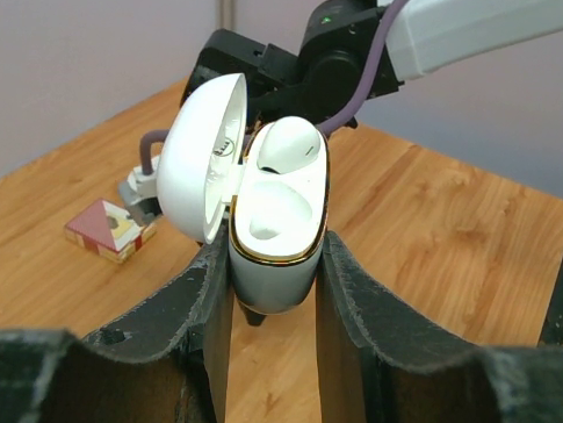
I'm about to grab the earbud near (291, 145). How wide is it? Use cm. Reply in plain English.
I'd estimate 1.4 cm.
